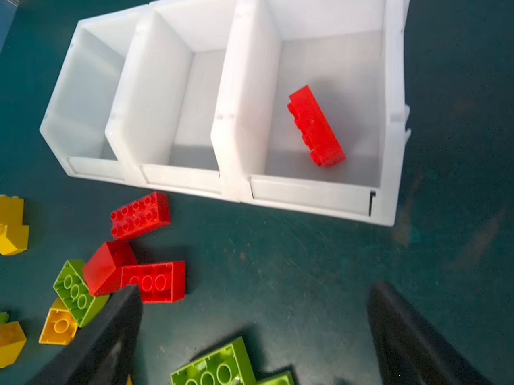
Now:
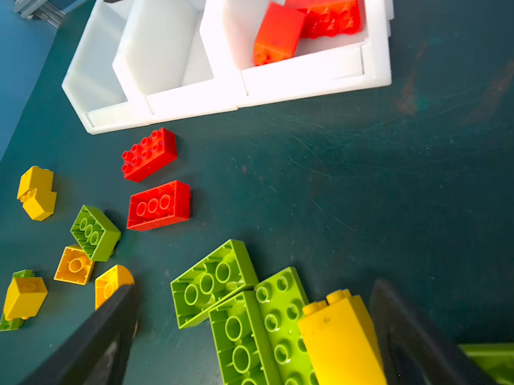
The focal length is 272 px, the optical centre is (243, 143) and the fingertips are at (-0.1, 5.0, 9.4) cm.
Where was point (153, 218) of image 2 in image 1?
[147, 295]
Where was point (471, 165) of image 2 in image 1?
[451, 310]
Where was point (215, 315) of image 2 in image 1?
out of view
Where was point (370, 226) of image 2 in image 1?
[361, 347]
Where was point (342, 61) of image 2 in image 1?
[350, 198]
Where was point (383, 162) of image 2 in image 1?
[376, 286]
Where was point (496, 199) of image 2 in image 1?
[469, 347]
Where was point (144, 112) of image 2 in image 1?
[137, 178]
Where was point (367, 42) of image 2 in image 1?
[377, 195]
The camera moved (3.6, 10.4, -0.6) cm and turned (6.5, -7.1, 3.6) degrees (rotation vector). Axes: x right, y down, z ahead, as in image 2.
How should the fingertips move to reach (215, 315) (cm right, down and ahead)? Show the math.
Same point in image 1: out of view, so can't triangulate
Estimated depth ~ 18.8 cm
Right of the camera ~ -1.9 cm
Down from the camera ~ 11.2 cm
From the fingertips = (right, down, depth) - fingertips = (-1.9, 11.2, 18.8) - (-0.1, 5.0, 9.4) = (-1.8, 6.2, 9.4) cm
Would closing now pinch that exact spot? no
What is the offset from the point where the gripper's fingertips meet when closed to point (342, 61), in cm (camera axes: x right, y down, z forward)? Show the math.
Same point in image 1: (350, 198)
Lens distortion: small
Without the rotation = (350, 198) rotated by (-6.5, 7.1, -3.6) degrees = (400, 227)
Parallax in y = 227 - 61 = 166 px
Pixels from centre = 227 - 143 = 84 px
Depth = (focal length * move down - pixels from centre * move ahead) / parallax = (272 * 10.4 - 84 * (-0.6)) / 166 = (2828.8 - (-50.4)) / 166 = 2879.2 / 166 = 17.3 cm
Right of the camera ~ 6.3 cm
Down from the camera ~ -4.9 cm
From the fingertips = (right, down, depth) - fingertips = (6.3, -4.9, 17.3) - (-0.1, 5.0, 9.4) = (6.4, -9.9, 7.9) cm
Would closing now pinch that exact spot? no
